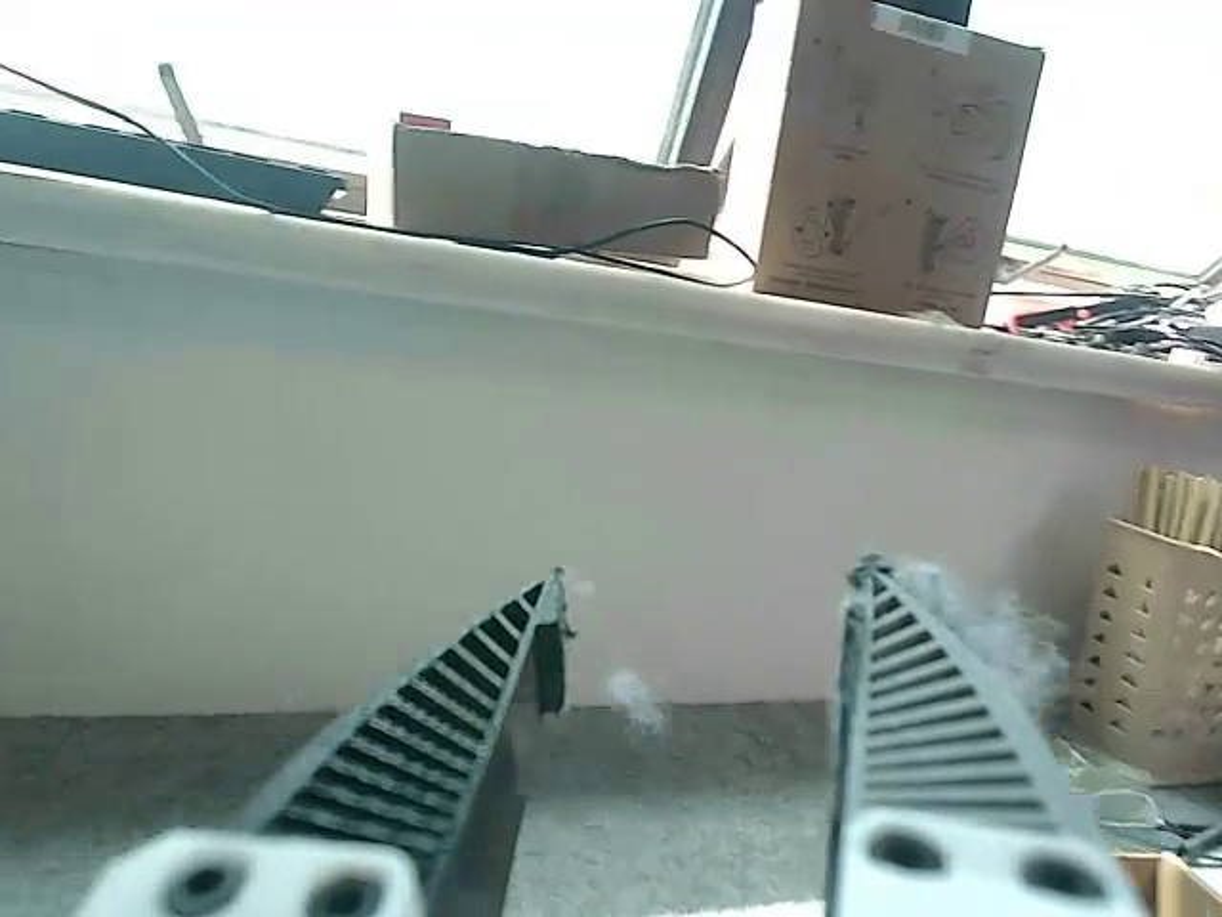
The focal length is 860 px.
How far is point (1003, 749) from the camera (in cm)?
9.0
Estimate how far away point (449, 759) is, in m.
0.094
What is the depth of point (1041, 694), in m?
0.657
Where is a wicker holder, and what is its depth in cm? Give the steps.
Location: (1156, 621)
Edge pixels: (1144, 528), (1144, 770)
Size in the image = 770 − 528 = 242 px
Actual size ≈ 15.6 cm
Distance from the camera = focal length × actual size / size in the image = 860 × 15.6 / 242 = 55.4 cm
